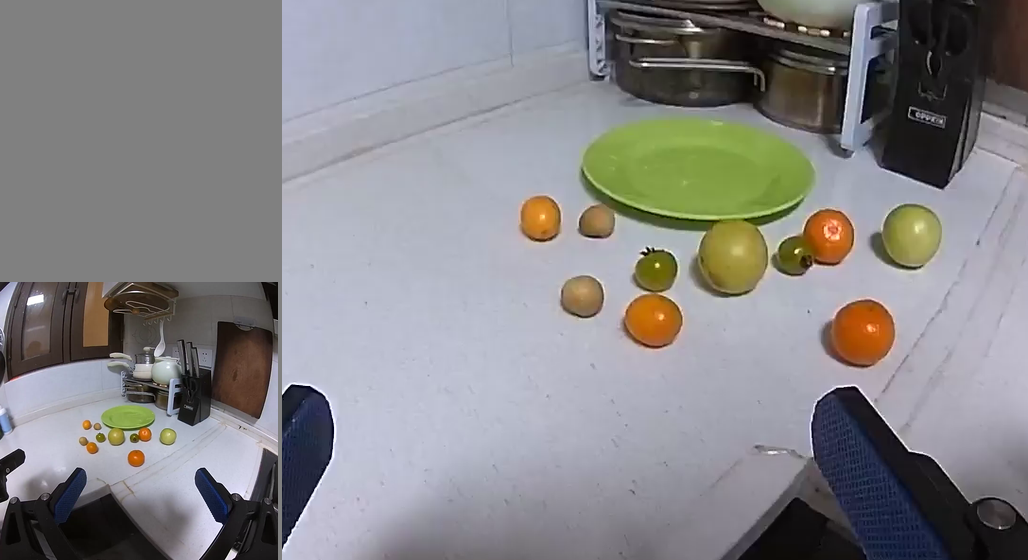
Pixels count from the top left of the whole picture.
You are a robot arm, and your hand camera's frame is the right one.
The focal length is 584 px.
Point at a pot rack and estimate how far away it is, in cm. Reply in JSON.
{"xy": [865, 75], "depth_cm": 53.1}
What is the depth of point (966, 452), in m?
0.25
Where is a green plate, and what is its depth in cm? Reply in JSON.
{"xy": [698, 171], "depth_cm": 55.7}
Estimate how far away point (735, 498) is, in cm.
25.4
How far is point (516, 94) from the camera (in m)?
0.76
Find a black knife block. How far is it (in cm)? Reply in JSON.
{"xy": [934, 95], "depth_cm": 49.7}
